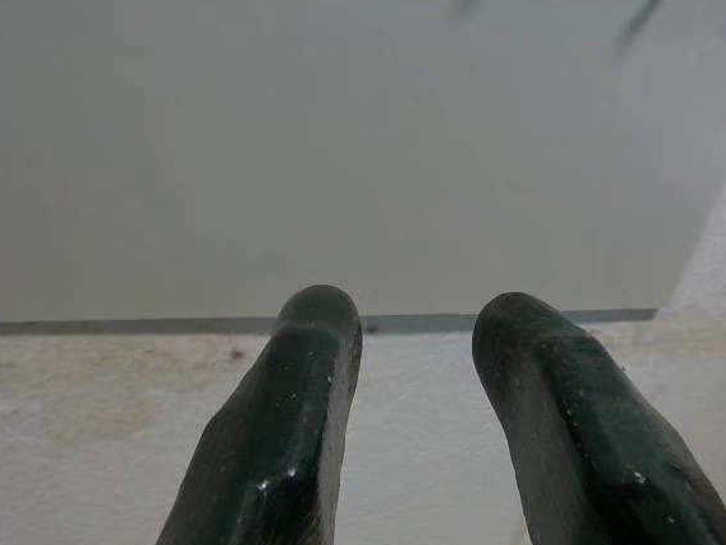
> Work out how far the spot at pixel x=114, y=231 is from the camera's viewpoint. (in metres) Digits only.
0.155
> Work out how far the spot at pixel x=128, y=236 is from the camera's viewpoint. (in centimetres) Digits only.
15.7
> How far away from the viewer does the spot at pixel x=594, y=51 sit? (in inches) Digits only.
6.4
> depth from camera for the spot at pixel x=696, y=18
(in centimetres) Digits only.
16.7
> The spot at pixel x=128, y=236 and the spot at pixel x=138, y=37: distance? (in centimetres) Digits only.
5.6
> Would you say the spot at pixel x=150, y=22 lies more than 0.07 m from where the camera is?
yep
